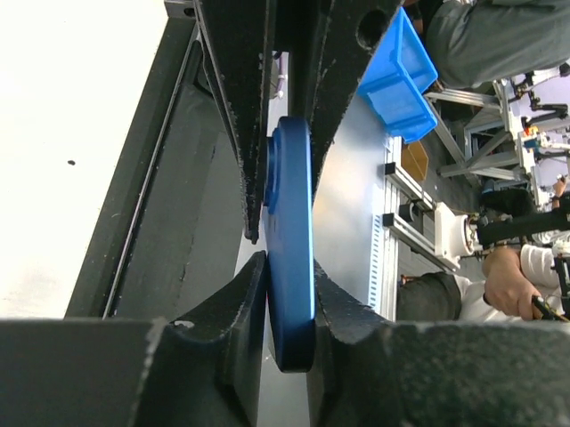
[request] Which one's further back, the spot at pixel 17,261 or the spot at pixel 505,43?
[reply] spot at pixel 505,43
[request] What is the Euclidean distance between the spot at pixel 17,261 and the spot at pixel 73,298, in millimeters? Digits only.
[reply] 52
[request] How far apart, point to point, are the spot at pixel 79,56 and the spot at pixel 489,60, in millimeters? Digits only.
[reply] 1764
